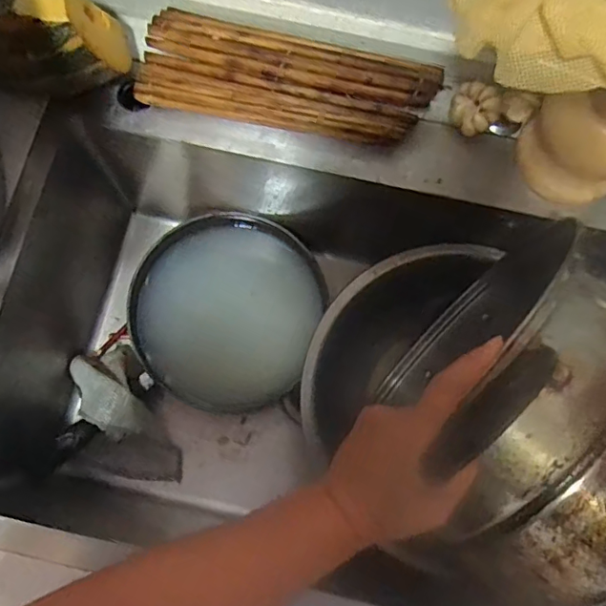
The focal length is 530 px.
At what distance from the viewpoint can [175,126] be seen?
502 millimetres

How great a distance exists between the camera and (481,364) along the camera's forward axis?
1.033ft

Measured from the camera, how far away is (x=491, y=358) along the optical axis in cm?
31.6

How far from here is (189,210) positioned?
687mm

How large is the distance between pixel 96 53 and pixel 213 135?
4.60 inches

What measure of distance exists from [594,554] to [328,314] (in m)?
0.307

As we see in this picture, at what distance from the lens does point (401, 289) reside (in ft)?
2.077

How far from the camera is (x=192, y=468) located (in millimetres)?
619

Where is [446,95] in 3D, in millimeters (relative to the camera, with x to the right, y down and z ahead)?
(139, -201, 525)

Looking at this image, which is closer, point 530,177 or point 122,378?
point 530,177

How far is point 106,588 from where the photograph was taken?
277mm

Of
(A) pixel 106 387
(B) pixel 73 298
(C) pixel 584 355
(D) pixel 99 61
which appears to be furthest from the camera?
(B) pixel 73 298

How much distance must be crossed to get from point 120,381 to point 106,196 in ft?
0.774

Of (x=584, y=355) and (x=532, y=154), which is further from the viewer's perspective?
(x=532, y=154)

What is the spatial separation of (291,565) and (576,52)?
0.321 m

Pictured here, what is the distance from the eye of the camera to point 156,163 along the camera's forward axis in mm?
645

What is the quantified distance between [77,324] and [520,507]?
0.571 meters

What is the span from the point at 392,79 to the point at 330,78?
0.055 meters

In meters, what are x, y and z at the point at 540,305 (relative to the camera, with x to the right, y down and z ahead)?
(0.146, 0.002, 0.331)

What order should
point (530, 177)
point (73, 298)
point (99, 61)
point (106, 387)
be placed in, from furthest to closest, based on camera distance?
point (73, 298) → point (106, 387) → point (530, 177) → point (99, 61)

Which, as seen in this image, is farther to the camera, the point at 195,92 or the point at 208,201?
the point at 208,201

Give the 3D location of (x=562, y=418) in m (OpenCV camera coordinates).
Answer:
(0.156, 0.070, 0.325)

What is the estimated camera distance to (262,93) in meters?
0.488
